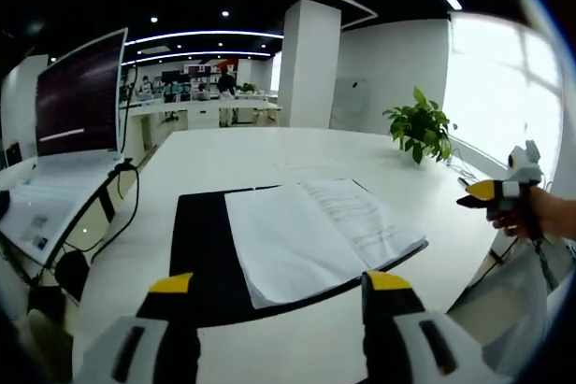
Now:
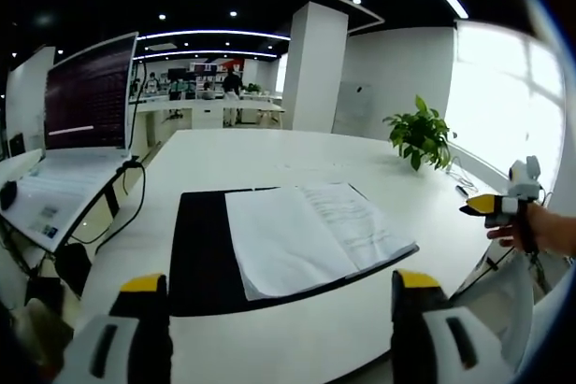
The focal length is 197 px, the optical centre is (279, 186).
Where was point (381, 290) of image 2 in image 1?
hidden
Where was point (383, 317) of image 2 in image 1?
hidden
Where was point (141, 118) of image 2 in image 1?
[137, 122]
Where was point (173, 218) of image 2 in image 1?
[170, 222]
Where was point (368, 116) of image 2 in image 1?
[365, 112]
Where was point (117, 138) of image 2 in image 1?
[108, 141]
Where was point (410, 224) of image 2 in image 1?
[417, 218]
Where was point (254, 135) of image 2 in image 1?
[252, 133]
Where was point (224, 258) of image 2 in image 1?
[227, 263]
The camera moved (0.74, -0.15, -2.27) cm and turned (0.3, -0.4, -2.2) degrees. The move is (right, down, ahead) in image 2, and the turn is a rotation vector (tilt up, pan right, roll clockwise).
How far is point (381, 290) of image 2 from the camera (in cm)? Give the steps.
Same point in image 1: hidden, so can't triangulate
Depth by eye: about 26.4 cm
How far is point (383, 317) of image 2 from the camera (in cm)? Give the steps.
Same point in image 1: hidden, so can't triangulate
Depth by eye: about 21.7 cm
